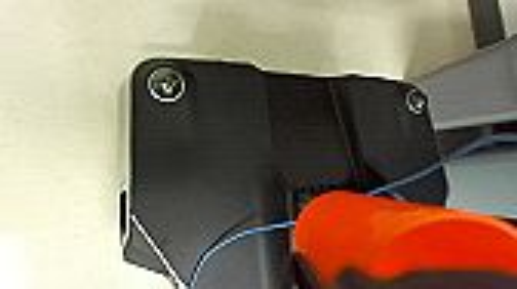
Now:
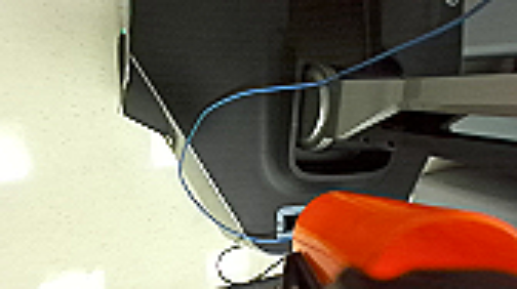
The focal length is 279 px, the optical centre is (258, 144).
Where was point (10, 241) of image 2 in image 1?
out of view
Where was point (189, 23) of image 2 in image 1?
[185, 175]
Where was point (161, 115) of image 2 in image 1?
[161, 266]
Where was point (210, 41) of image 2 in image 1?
[205, 188]
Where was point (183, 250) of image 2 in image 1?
out of view
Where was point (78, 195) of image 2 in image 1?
out of view
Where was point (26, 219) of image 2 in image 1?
out of view
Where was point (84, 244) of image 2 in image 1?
out of view
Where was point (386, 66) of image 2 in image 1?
[372, 179]
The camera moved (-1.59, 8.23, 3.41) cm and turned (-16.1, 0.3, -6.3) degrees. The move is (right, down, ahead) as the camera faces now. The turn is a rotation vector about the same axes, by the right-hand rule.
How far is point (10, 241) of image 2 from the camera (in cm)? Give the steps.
In image 1: out of view, so can't triangulate
Depth by eye: about 63.8 cm
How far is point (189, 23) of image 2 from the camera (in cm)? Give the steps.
In image 1: (185, 175)
Lens distortion: small
Corrected for the turn = (185, 175) rotated by (16.1, -0.3, 6.3) degrees = (184, 88)
Parallax in y = 88 - 23 = 65 px
Pixels from centre = 88 - 144 = -56 px
Depth = (focal length * move down - pixels from centre * move ahead) / parallax = (279 * 8.23 - (-56) * 3.41) / 65 = (2296.17 - (-190.96)) / 65 = 2487.13 / 65 = 38.3 cm
